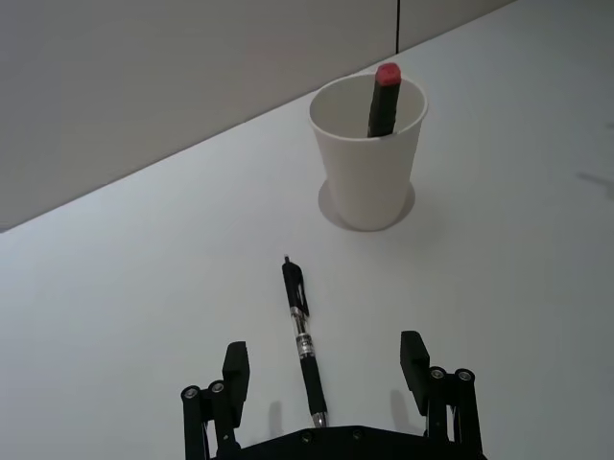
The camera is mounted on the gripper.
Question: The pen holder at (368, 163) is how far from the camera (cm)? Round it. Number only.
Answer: 27

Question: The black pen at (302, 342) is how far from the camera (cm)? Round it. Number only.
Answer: 27

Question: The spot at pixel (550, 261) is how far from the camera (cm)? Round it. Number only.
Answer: 30

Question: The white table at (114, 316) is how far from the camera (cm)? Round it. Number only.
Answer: 31

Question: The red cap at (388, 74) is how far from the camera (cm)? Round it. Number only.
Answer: 21

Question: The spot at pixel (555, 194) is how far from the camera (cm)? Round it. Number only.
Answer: 35

